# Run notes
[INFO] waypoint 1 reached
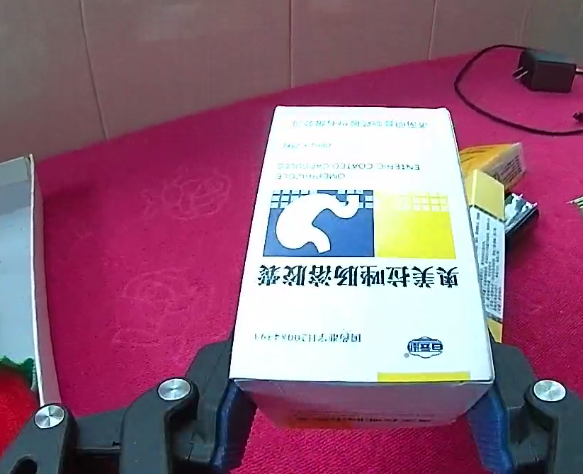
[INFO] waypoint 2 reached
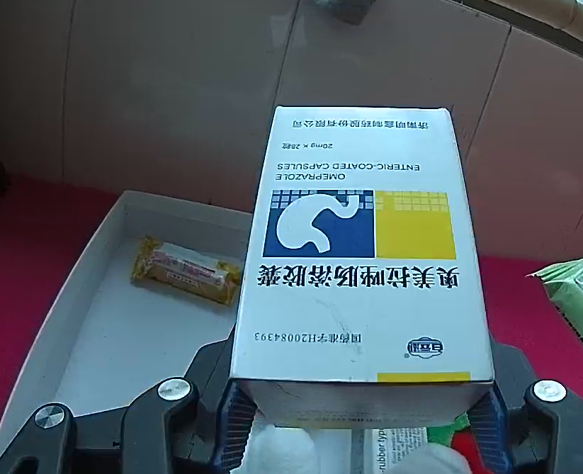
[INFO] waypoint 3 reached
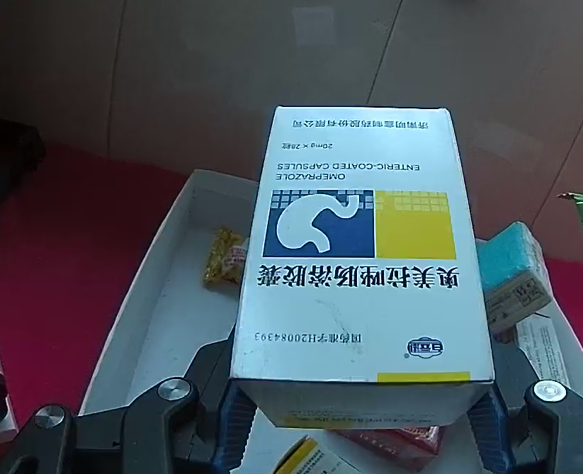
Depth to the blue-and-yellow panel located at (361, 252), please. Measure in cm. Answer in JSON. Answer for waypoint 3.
{"estimate_cm": 9.0}
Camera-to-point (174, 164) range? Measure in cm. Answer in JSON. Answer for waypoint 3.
{"estimate_cm": 34.4}
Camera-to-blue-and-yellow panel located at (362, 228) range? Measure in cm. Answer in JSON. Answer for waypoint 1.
{"estimate_cm": 9.4}
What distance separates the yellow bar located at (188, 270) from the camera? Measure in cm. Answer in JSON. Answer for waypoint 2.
{"estimate_cm": 30.5}
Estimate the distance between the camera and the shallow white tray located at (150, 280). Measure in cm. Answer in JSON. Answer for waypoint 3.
{"estimate_cm": 21.3}
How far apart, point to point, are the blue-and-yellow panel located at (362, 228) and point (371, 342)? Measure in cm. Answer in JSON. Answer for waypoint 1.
{"estimate_cm": 2.6}
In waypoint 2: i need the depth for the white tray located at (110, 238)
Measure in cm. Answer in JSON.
{"estimate_cm": 30.8}
